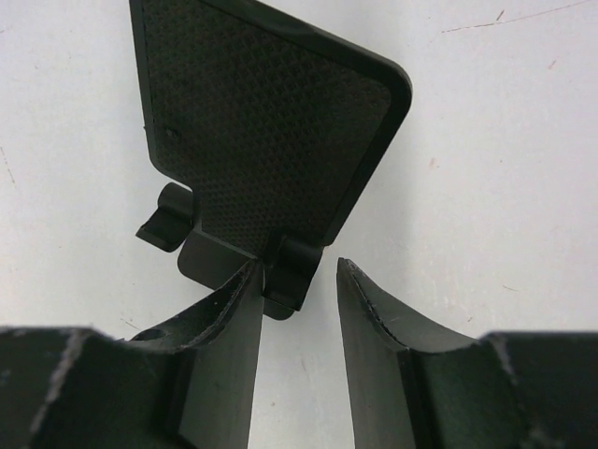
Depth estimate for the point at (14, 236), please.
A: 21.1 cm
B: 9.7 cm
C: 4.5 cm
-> A
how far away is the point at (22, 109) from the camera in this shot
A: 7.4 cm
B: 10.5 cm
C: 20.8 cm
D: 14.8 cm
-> C
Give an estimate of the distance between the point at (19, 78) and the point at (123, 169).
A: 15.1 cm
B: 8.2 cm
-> B
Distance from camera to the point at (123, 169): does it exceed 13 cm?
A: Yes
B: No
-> A
